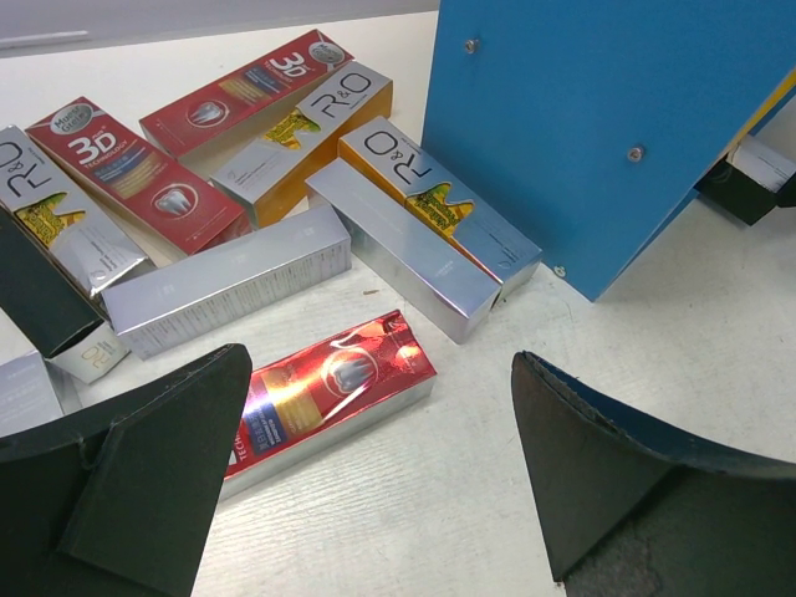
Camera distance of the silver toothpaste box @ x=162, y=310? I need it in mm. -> about 318 millimeters
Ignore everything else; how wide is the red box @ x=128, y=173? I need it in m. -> about 0.060 meters
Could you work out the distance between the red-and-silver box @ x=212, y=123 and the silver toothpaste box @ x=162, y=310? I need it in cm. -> about 17.8 centimeters
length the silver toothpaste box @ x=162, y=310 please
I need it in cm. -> about 16.5 centimeters
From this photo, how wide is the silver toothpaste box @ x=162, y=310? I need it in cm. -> about 5.3 centimeters
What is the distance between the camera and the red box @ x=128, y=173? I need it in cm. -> about 37.7 centimeters
